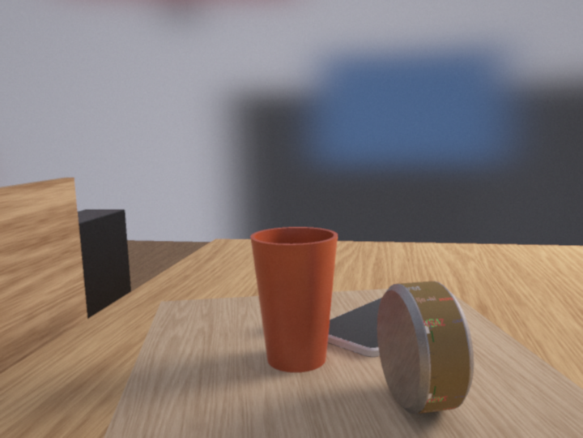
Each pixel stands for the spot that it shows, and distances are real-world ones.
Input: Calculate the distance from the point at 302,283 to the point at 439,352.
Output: Approx. 11.6 centimeters
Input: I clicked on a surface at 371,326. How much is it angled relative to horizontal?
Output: Approx. 0 deg
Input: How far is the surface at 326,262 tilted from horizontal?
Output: Approx. 84 deg
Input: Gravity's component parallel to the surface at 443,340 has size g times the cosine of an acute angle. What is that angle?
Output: Approx. 28 deg
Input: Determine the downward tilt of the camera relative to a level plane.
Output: Approx. 10 deg
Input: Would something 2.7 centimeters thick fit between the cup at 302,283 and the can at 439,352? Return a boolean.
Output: True
